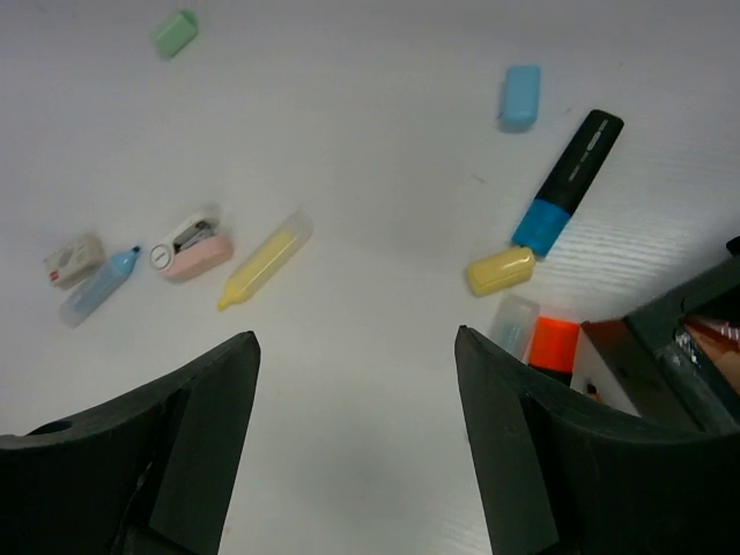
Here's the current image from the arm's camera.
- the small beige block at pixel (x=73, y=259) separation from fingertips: 39 cm.
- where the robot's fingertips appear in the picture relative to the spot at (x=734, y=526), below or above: Above.
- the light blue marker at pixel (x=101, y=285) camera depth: 41 cm.
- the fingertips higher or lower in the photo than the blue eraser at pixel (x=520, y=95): Lower.
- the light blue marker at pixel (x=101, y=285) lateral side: Left.
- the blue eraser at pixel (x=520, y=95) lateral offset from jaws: Right 11 cm.
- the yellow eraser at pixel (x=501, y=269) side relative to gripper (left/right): Right.
